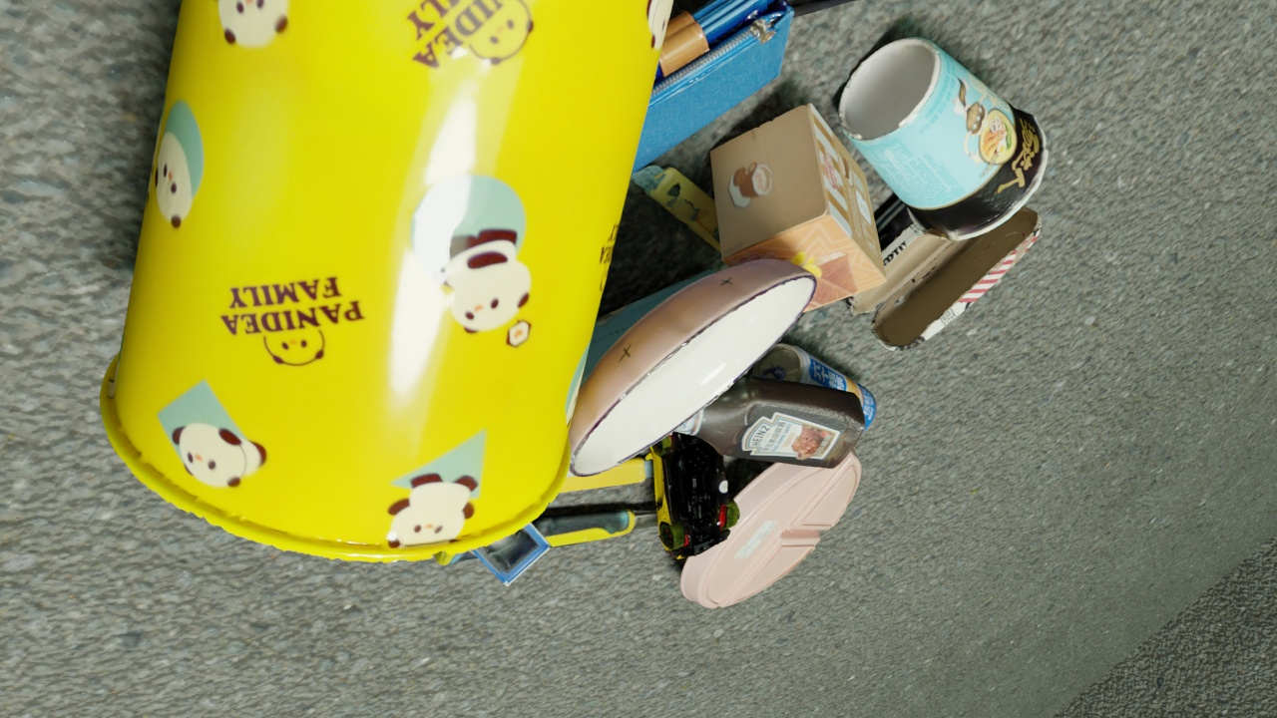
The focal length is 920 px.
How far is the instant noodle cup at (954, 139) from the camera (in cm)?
63.7
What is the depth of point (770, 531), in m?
0.907
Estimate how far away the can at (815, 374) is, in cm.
81.2
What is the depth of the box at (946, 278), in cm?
75.6
